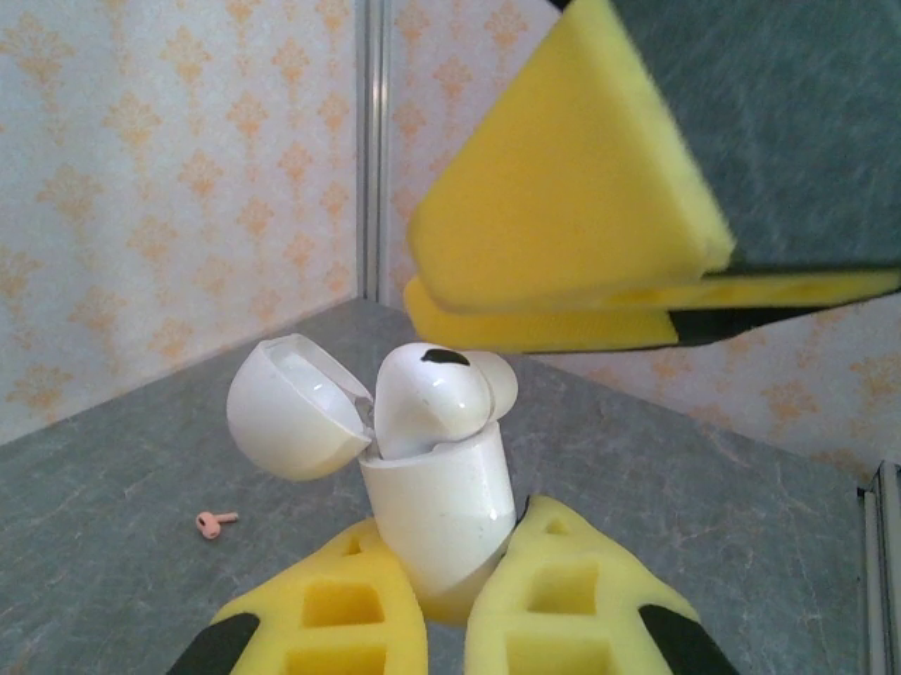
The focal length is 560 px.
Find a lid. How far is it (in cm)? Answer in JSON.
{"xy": [296, 408], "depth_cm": 6.9}
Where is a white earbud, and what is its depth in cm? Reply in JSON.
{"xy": [439, 394], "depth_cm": 7.0}
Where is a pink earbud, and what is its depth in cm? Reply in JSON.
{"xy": [207, 523], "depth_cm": 44.6}
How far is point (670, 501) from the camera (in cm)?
52.4
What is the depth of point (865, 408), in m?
0.598
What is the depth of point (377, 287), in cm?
92.5
